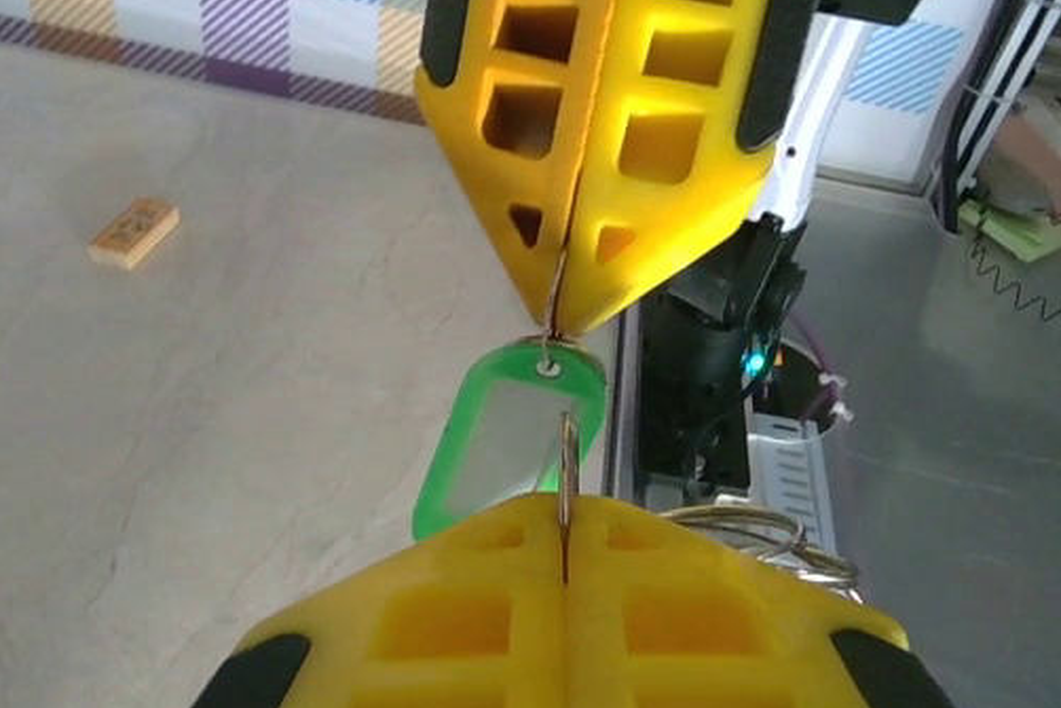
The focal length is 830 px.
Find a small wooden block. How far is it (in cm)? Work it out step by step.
Position in the image: (132, 237)
Edge pixels: (104, 263), (165, 202)
Apparent span = √((165 − 104)² + (263 − 202)²) = 86 px
Physical span ≈ 6.3 cm
Depth = focal length × physical span / apparent span = 830 × 6.3 / 86 = 60.8 cm
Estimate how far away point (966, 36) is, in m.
0.737
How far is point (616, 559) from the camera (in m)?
0.075
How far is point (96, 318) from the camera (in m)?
0.522
